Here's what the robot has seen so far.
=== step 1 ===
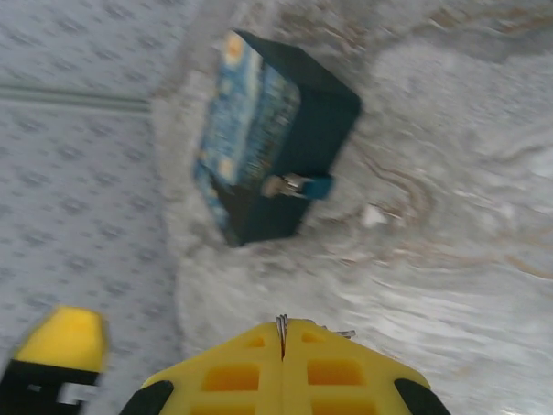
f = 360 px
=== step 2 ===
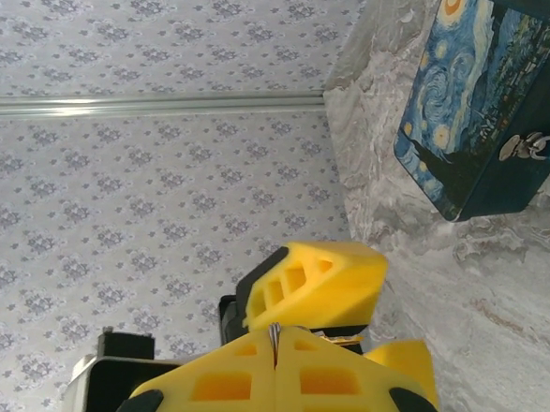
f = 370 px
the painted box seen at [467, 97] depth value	12 inches
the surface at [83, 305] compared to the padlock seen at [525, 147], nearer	the padlock seen at [525, 147]
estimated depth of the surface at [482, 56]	11 inches
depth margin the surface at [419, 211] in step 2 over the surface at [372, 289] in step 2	15 inches
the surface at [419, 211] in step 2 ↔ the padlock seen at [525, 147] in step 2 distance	9 inches
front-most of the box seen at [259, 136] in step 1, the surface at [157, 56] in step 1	the box seen at [259, 136] in step 1
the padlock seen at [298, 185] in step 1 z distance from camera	13 inches
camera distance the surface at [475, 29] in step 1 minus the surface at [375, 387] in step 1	6 inches
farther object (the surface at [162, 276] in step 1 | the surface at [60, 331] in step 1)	the surface at [162, 276] in step 1
